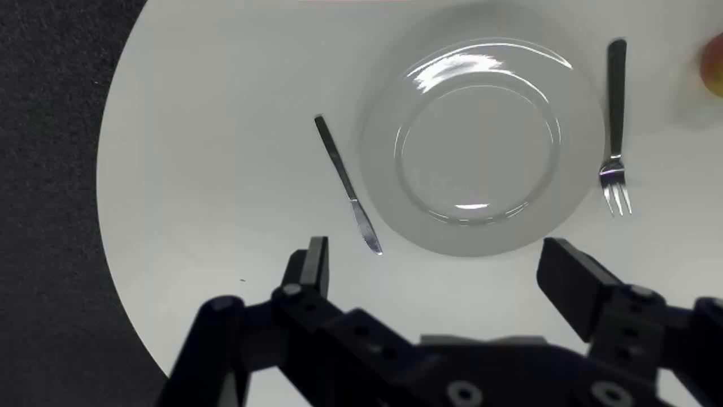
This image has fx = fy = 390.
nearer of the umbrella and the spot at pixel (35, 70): not visible
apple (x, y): (714, 64)
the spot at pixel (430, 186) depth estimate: 45.9 centimetres
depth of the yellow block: not in this picture
